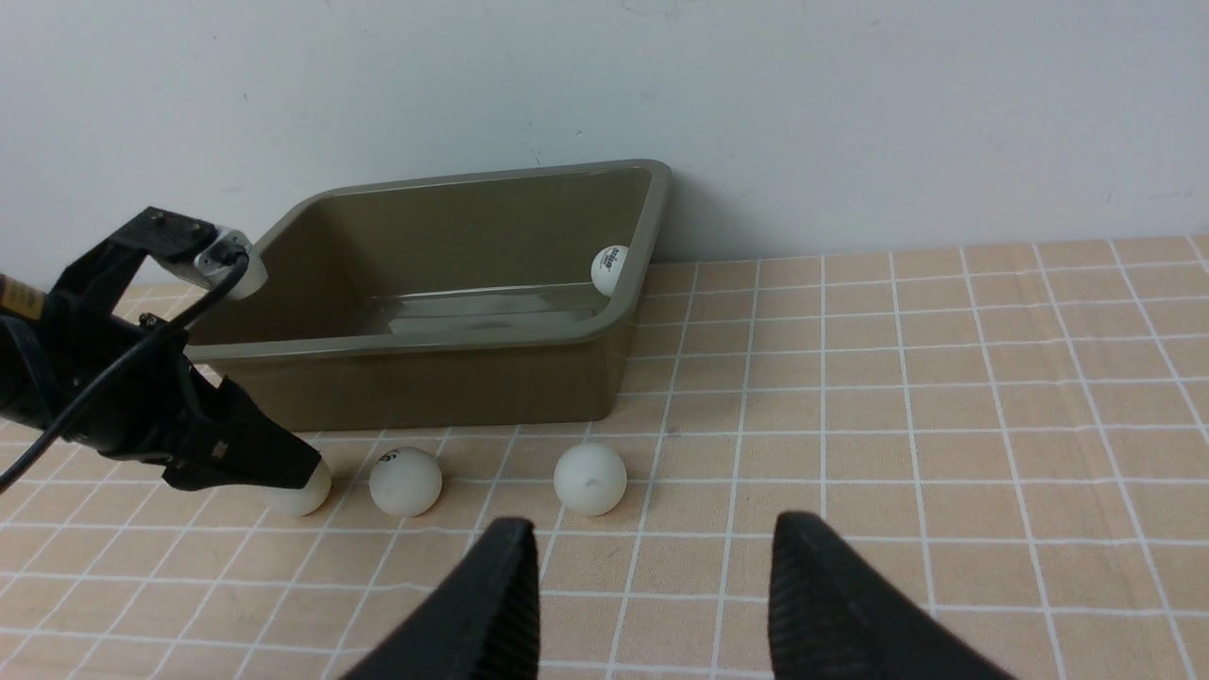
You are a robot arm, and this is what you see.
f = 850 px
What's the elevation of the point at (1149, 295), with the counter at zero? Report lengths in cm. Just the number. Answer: 0.0
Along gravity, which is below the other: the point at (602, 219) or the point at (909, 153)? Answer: point at (602, 219)
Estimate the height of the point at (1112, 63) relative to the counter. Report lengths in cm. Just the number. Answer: 12.3
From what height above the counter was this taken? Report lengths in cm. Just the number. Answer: 34.5
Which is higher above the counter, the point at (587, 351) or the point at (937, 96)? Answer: point at (937, 96)
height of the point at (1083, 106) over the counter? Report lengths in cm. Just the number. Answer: 9.7
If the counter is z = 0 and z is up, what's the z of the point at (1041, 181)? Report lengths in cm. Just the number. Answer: 4.5
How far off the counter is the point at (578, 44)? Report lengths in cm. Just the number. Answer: 17.6
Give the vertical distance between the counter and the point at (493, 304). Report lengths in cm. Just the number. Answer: 0.0
